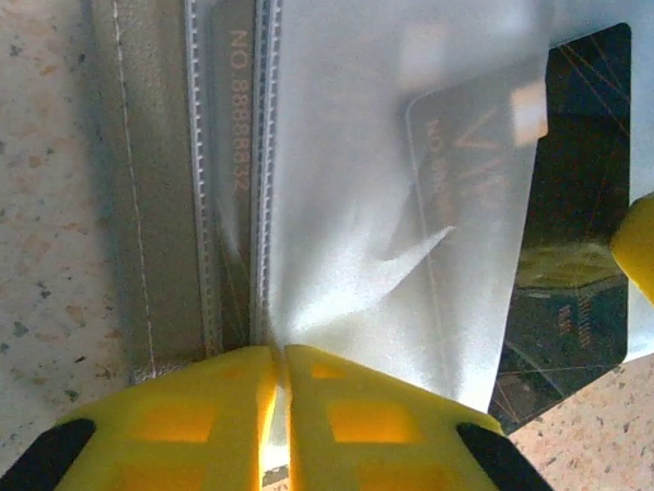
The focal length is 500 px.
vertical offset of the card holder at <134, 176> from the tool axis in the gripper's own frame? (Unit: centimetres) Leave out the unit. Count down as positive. -3.7
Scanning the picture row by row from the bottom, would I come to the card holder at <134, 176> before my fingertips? no
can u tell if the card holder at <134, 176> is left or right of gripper left
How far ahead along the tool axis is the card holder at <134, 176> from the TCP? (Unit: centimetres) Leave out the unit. 0.6
